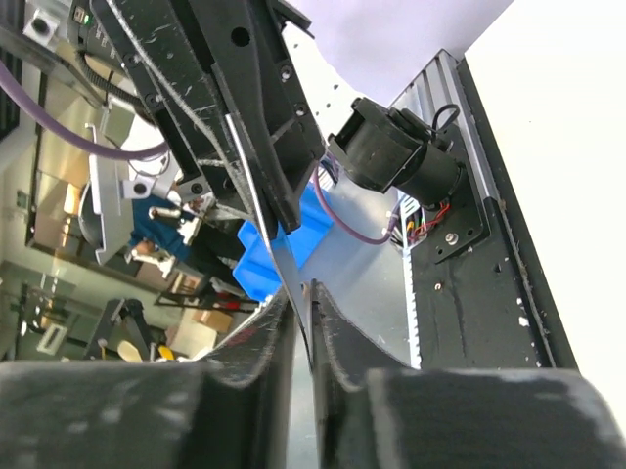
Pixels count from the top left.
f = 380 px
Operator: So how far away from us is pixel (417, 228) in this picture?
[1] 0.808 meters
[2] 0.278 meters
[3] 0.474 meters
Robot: 3
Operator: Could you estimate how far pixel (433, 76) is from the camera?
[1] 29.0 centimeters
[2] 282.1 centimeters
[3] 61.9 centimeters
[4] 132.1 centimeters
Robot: 3
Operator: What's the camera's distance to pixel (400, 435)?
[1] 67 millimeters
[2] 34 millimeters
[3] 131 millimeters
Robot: 2
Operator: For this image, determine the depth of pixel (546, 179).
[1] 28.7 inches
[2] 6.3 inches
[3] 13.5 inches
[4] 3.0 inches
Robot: 3
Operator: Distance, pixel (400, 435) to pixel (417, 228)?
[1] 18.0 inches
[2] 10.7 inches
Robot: 1
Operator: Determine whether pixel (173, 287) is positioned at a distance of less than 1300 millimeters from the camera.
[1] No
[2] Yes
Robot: 1
